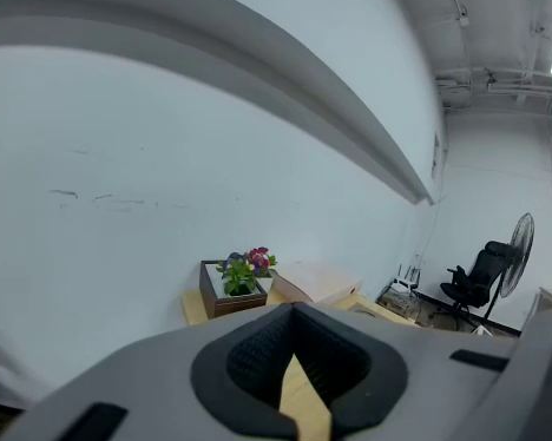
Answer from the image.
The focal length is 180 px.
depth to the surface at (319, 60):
15.6 inches
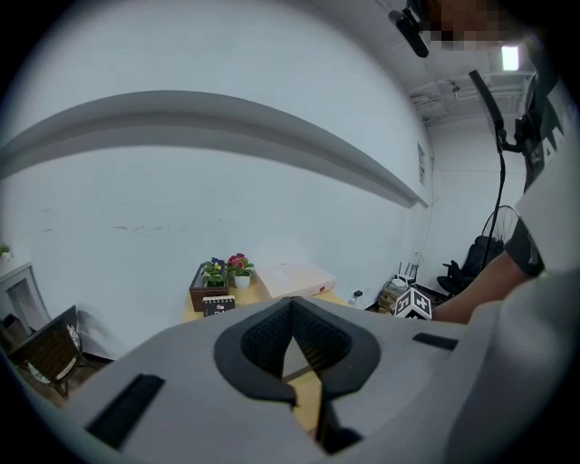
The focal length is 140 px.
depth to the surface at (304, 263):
30.0 inches
